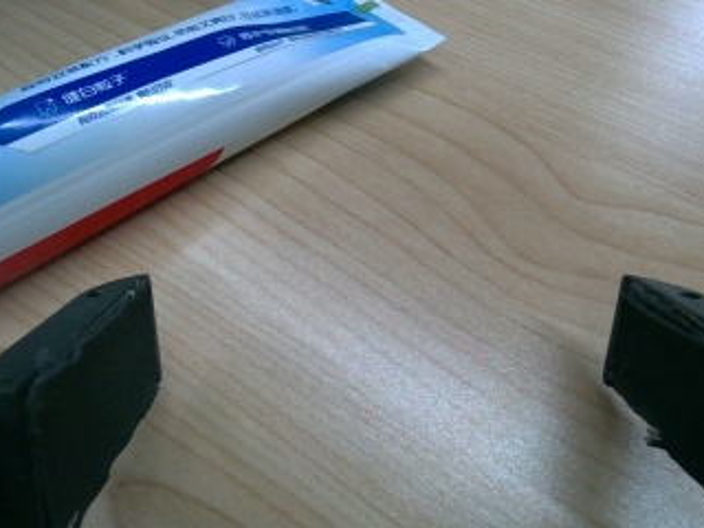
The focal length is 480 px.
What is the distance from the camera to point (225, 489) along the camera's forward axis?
9.6cm

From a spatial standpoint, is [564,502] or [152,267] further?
[152,267]

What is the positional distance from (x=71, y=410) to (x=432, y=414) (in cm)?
6.9

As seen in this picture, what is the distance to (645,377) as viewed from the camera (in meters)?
0.077

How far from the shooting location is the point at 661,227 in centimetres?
12.3

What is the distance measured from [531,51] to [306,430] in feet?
0.451

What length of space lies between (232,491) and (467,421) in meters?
0.050

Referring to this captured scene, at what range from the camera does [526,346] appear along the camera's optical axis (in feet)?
0.356

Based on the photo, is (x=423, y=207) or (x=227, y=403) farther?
(x=423, y=207)

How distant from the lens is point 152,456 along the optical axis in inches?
3.90

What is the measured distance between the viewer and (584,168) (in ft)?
0.436

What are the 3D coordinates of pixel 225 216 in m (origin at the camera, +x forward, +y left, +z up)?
(0.129, 0.034, 0.013)

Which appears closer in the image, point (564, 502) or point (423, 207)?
point (564, 502)

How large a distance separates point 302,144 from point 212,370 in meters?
0.071

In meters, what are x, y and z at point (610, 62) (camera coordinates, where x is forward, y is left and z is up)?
(0.153, -0.082, 0.064)

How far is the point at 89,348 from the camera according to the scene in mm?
64

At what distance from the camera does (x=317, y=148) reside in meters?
0.140

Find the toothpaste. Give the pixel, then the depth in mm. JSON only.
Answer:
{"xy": [93, 100], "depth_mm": 110}
